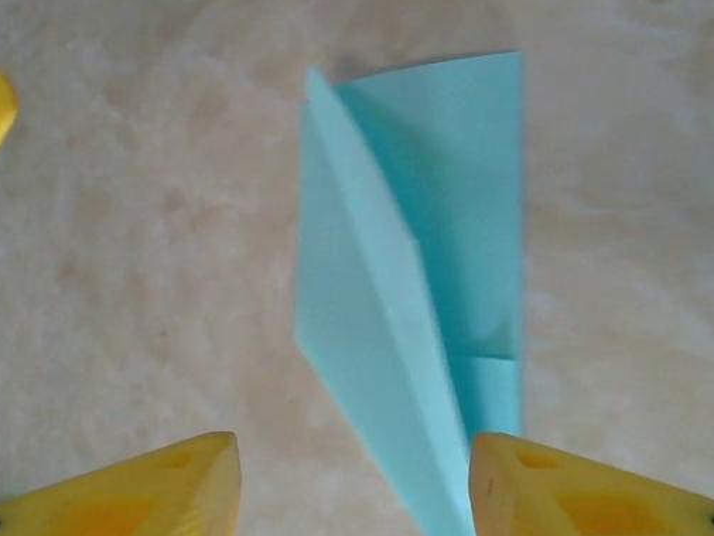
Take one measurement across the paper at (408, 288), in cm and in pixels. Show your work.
Physical span ≈ 16.1 cm
Endpoints: (408, 68), (408, 509)
Span in pixels = 509 − 68 = 441 px
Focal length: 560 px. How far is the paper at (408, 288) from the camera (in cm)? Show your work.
Depth = focal length × physical span / span in pixels = 560 × 16.1 / 441 = 20.4 cm
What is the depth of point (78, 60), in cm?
35.9
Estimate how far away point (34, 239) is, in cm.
38.5
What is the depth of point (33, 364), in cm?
37.8
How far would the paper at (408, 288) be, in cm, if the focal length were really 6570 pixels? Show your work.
Depth = focal length × physical span / span in pixels = 6570 × 16.1 / 441 = 239.9 cm
